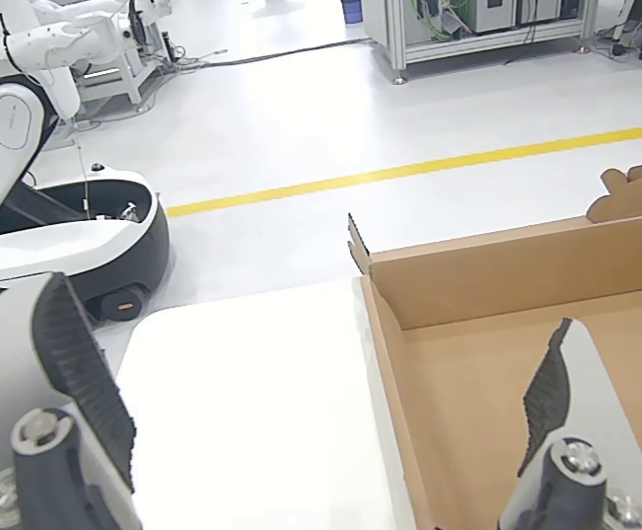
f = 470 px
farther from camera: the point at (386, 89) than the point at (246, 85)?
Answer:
No.
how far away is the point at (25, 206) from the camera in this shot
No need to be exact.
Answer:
1.5 m.
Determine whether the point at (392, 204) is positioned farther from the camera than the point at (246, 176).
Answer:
No.
